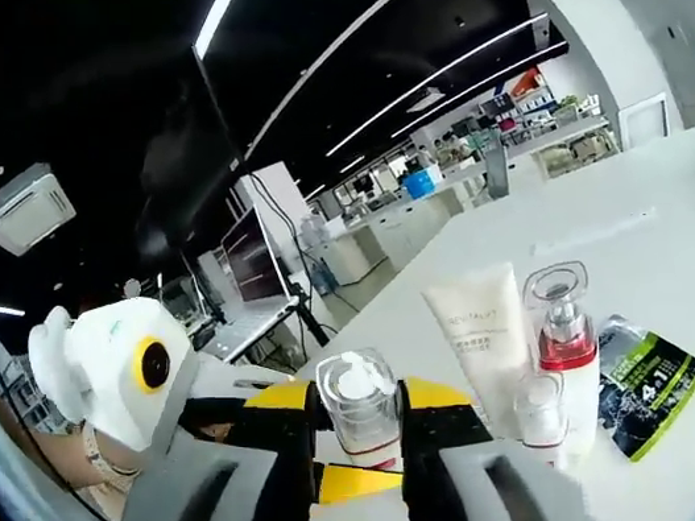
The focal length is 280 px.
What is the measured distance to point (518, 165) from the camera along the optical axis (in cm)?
184.9

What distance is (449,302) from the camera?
153mm

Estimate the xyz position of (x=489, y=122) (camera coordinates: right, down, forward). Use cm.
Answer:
(247.1, -243.2, 397.5)

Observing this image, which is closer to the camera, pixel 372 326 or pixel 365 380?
pixel 365 380

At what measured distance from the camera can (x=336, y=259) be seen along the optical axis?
380.0cm

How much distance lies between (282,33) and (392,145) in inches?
131.73

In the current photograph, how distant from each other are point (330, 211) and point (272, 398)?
16.781 ft

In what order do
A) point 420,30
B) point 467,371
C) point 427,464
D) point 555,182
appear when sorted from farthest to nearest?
1. point 420,30
2. point 555,182
3. point 467,371
4. point 427,464

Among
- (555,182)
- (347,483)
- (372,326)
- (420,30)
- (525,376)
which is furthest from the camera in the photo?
(420,30)

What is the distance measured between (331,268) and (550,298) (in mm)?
3855

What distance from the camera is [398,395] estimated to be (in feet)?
0.32

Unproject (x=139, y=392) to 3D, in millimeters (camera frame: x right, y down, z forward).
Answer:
(-89, 56, 84)

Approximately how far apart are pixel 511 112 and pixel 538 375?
5.20m

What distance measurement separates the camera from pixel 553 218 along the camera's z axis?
0.54 m

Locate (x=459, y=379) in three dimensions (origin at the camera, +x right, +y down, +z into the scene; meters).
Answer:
(0.140, 0.151, 0.308)

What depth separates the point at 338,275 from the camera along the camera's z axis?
392.8cm

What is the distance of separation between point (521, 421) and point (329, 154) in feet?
17.30

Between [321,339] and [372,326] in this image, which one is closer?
[372,326]

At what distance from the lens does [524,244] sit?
1.740 feet

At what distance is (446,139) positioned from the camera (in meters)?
4.68

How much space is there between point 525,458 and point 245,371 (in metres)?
0.15

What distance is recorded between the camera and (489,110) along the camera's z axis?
12.640 ft

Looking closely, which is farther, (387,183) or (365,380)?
(387,183)
